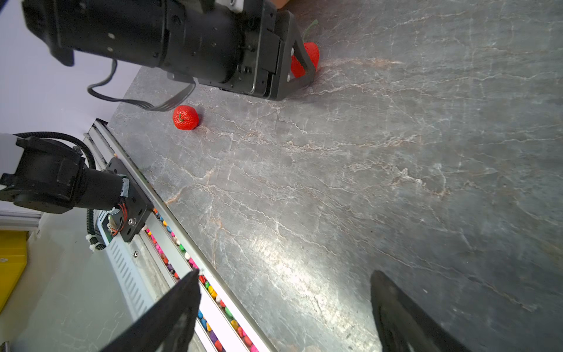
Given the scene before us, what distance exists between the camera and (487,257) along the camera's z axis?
5.63 inches

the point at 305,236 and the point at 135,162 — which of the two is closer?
the point at 305,236

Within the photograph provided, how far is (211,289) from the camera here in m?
0.24

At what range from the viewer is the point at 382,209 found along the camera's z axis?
181mm

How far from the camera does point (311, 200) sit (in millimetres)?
214

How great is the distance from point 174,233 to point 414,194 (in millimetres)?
313

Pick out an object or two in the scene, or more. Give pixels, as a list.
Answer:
- stemmed strawberry (314, 52)

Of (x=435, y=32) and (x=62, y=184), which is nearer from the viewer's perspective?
(x=435, y=32)

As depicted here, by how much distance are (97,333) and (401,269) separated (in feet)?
1.45

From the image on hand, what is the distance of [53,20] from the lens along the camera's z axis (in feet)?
0.33

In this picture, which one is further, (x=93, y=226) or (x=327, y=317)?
(x=93, y=226)

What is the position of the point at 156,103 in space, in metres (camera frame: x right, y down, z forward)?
(-0.278, -0.138, 0.431)

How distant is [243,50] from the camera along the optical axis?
0.16 metres

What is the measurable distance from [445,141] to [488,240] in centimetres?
7.9

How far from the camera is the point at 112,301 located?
311mm

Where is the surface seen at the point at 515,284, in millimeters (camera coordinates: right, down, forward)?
(158, 73, 134)

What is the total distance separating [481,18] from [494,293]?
228mm

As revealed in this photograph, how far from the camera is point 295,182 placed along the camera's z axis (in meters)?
0.23
